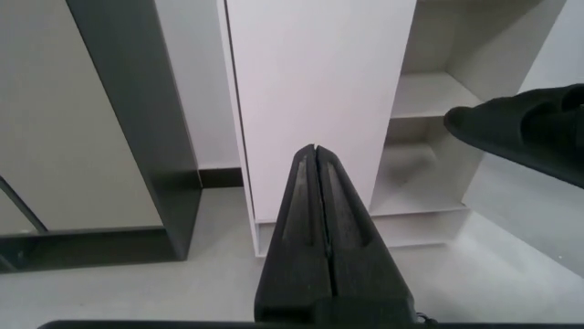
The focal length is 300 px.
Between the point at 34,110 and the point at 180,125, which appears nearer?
the point at 34,110

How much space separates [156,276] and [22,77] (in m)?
0.493

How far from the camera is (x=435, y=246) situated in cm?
80.9

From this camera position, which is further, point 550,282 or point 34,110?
point 550,282

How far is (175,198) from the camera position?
2.277 ft

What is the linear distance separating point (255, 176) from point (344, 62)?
26.3 cm

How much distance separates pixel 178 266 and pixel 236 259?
0.474 feet

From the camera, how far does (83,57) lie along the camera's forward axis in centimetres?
41.8

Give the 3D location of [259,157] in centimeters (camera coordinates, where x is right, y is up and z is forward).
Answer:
(-5.7, 2.1, 55.1)

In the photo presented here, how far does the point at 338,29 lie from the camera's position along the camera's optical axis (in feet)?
1.399

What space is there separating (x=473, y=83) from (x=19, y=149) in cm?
91.6

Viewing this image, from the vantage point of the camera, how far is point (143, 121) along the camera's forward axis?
21.84 inches

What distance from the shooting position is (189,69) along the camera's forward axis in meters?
0.744

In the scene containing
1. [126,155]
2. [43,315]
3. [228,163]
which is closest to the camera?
[126,155]

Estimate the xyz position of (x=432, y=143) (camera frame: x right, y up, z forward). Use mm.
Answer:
(399, 70, 833)

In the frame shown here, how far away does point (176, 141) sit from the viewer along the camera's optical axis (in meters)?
0.730

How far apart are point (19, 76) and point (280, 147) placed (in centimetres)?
40.4

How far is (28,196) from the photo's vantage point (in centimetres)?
57.7

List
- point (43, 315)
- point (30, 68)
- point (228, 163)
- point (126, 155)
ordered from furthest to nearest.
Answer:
point (228, 163) → point (43, 315) → point (126, 155) → point (30, 68)

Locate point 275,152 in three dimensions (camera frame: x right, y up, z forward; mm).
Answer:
(-28, 30, 548)

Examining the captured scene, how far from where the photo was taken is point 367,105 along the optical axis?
0.507m

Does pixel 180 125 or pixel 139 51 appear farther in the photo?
pixel 180 125

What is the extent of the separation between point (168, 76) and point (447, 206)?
730mm
